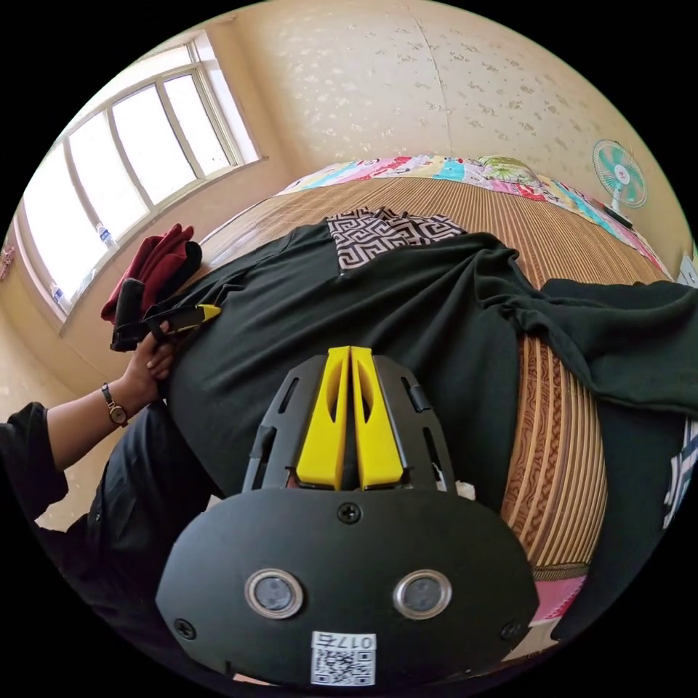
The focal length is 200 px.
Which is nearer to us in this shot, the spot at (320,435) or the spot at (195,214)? spot at (320,435)
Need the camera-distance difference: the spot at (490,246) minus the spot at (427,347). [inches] 2.0
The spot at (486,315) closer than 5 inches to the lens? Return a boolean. false
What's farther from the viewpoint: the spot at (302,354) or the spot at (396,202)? spot at (396,202)
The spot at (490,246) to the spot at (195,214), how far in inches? 70.9
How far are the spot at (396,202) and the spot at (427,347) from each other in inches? 18.8
